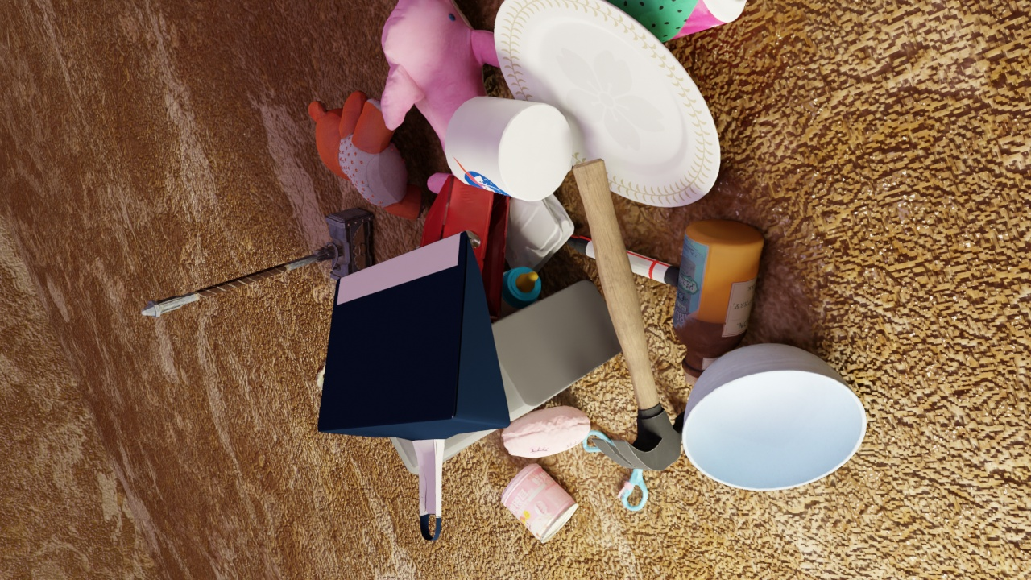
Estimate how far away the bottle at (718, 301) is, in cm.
68.4
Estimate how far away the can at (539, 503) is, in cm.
93.5
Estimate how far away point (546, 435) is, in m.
0.849
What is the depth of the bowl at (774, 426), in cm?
65.9
